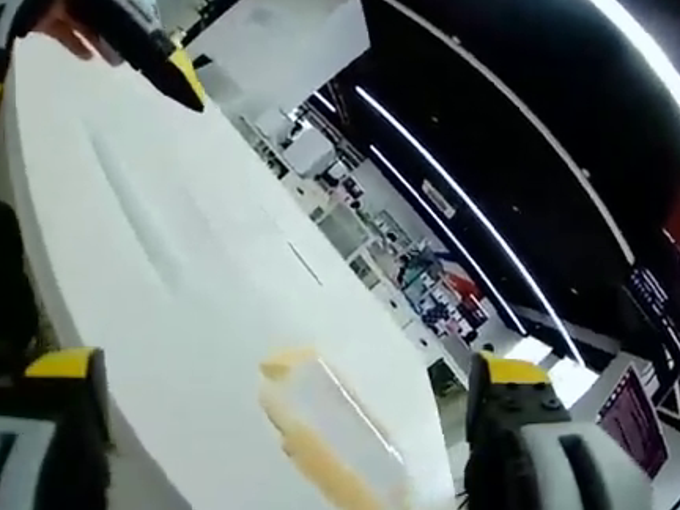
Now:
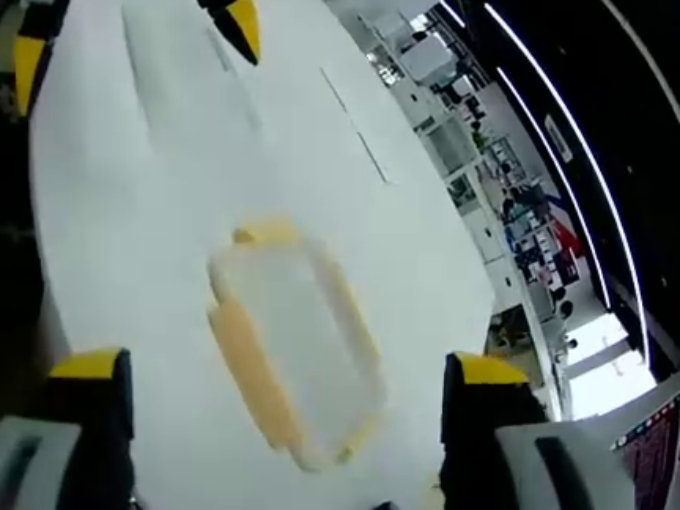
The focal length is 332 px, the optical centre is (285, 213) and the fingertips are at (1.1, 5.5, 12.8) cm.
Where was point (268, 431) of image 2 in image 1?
out of view
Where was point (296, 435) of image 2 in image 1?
out of view
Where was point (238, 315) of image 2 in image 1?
[306, 438]
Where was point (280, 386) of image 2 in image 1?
[353, 479]
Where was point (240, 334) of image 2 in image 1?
[312, 452]
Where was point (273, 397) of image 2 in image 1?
[350, 490]
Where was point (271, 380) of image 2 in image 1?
[346, 477]
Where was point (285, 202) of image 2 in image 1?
[279, 325]
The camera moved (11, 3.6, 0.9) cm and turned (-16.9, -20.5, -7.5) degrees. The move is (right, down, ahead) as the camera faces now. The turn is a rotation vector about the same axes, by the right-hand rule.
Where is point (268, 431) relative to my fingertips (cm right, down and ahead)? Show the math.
Same point in image 1: out of view, so can't triangulate
Depth by eye: about 19.9 cm
Right of the camera: about -1.2 cm
Down from the camera: about 15.6 cm
From the fingertips = (right, down, depth) - fingertips = (-1.2, 15.6, 19.9) - (1.1, 5.5, 12.8) = (-2.3, 10.1, 7.1) cm
Would closing now pinch that exact spot? no
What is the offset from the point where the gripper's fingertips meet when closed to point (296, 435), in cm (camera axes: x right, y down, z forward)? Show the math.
Same point in image 1: out of view, so can't triangulate
Depth by eye: about 20.5 cm
Right of the camera: about 0.8 cm
Down from the camera: about 16.4 cm
From the fingertips = (right, down, depth) - fingertips = (0.8, 16.4, 20.5) - (1.1, 5.5, 12.8) = (-0.3, 10.9, 7.7) cm
Would closing now pinch that exact spot? no
